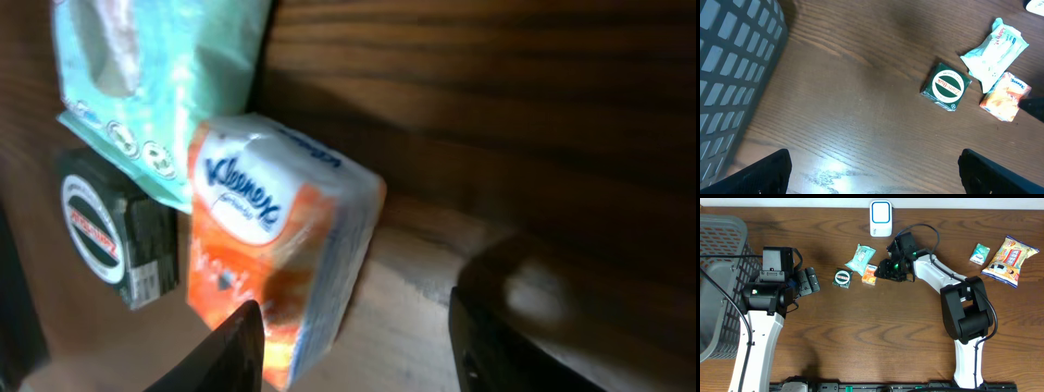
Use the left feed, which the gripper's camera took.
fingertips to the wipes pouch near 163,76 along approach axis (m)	0.031
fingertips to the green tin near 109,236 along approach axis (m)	0.063
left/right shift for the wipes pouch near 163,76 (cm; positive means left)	5.1
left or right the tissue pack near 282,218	left
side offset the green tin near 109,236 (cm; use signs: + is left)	10.7
